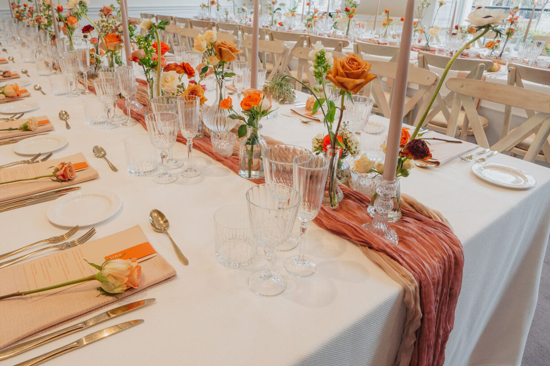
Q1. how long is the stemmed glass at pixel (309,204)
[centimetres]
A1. 17.3 cm

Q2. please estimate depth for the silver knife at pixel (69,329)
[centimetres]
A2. 54.8 cm

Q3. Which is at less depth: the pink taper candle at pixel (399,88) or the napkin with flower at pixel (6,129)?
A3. The pink taper candle

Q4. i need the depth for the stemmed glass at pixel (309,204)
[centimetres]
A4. 66.7 cm

